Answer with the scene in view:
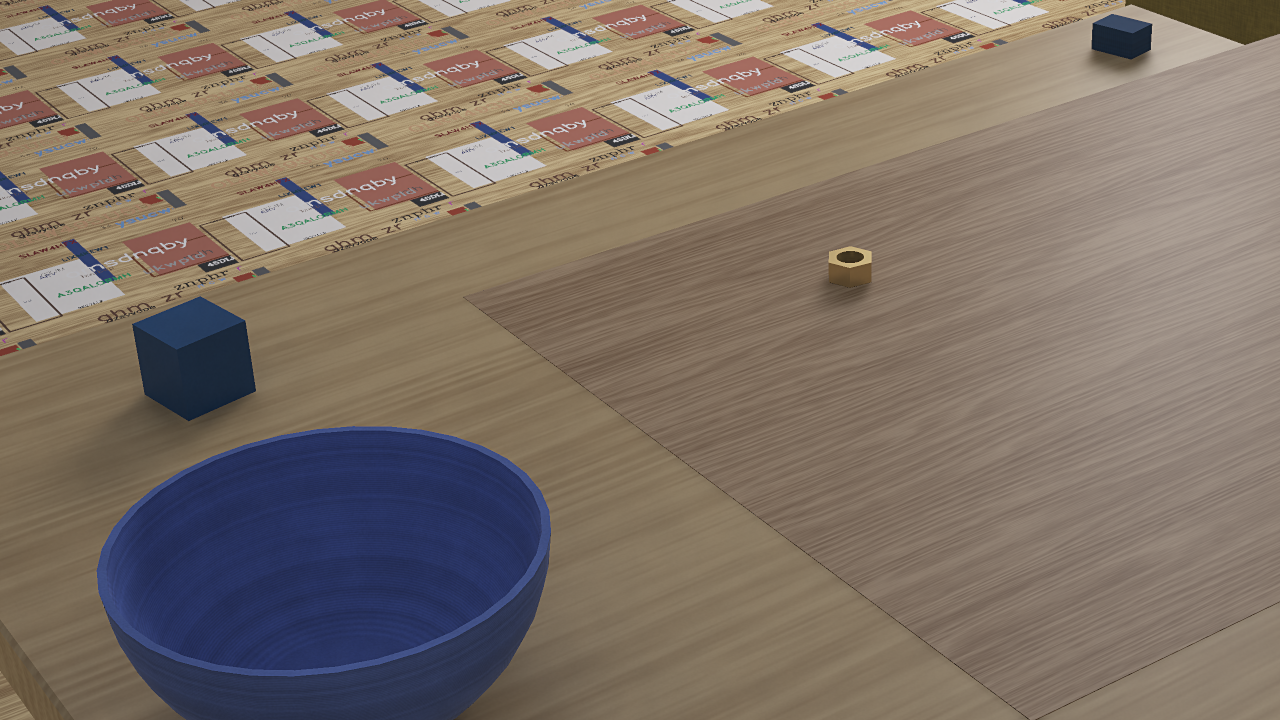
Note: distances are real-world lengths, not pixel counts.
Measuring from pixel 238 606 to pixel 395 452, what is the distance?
3.00 inches

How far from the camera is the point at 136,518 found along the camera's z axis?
2.458 feet

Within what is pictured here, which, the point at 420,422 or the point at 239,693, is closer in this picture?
the point at 239,693

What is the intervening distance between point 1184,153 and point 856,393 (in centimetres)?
29.2

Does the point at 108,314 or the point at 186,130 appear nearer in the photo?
the point at 108,314

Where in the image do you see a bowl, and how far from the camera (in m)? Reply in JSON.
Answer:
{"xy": [329, 577], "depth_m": 0.794}

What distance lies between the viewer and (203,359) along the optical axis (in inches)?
36.40

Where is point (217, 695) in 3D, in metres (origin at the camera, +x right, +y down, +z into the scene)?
(-0.127, 0.101, 0.674)

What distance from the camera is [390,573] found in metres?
0.79

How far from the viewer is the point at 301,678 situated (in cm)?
66.4

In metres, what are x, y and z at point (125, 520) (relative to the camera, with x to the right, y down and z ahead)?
(-0.171, 0.053, 0.744)

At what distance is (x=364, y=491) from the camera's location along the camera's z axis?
31.33 inches

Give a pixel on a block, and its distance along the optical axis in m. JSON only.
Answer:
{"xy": [1121, 36], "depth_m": 1.231}

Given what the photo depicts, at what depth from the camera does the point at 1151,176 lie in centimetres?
109.5

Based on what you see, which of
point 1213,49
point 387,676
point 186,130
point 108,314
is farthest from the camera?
point 186,130

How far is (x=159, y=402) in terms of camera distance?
3.096ft

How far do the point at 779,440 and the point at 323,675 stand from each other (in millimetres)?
279

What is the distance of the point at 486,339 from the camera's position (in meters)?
0.98

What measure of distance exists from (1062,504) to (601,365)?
215 millimetres
